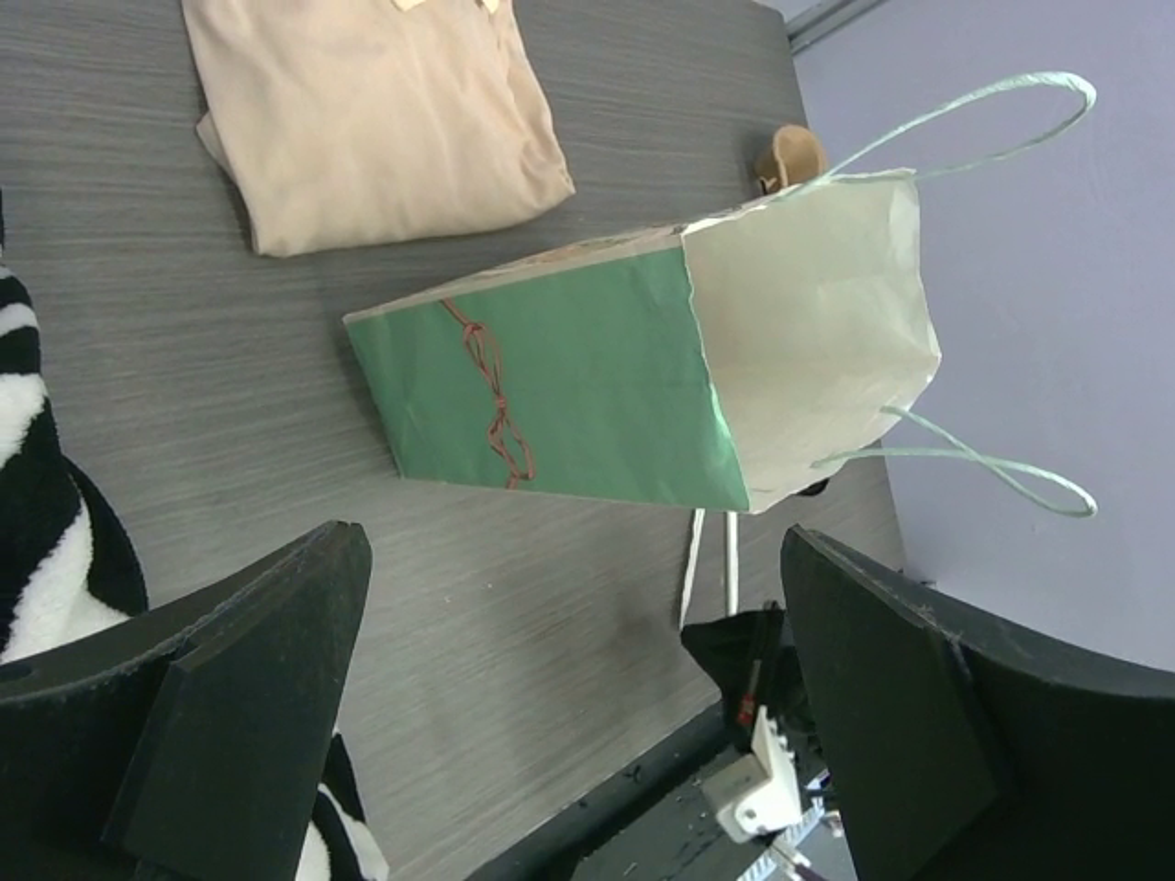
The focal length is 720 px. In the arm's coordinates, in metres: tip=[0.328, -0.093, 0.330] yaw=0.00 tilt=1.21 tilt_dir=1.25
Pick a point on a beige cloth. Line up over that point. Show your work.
Beige cloth: at (364, 123)
Going straight down, the gripper lands at: (205, 576)
Error right in the picture ~ 0.055 m
Error up in the picture ~ 0.279 m
Picture right, in the arm's axes = (cos(yaw), sin(yaw)) = (cos(0.00), sin(0.00)) = (1.000, 0.000)
Picture up, in the arm's axes = (-sin(yaw), cos(yaw)) = (0.000, 1.000)
Move = error right * picture right + error up * picture up = 0.055 * (1.000, 0.000) + 0.279 * (0.000, 1.000) = (0.055, 0.279) m
New position = tip + move = (0.328, -0.093) + (0.055, 0.279) = (0.383, 0.186) m
Distance to move = sqrt(0.055**2 + 0.279**2) = 0.284 m
Lined up before moving (within 0.02 m)? 0.284 >= 0.02, so no
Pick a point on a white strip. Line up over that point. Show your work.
White strip: at (22, 393)
Going straight down, the gripper lands at: (205, 576)
Error right in the picture ~ -0.091 m
Error up in the picture ~ 0.057 m
Picture right, in the arm's axes = (cos(yaw), sin(yaw)) = (cos(0.00), sin(0.00)) = (1.000, 0.000)
Picture up, in the arm's axes = (-sin(yaw), cos(yaw)) = (0.000, 1.000)
Move = error right * picture right + error up * picture up = -0.091 * (1.000, 0.000) + 0.057 * (0.000, 1.000) = (-0.091, 0.057) m
New position = tip + move = (0.328, -0.093) + (-0.091, 0.057) = (0.237, -0.036) m
Distance to move = sqrt((-0.091)**2 + 0.057**2) = 0.107 m
Lined up before moving (within 0.02 m)? 0.107 >= 0.02, so no
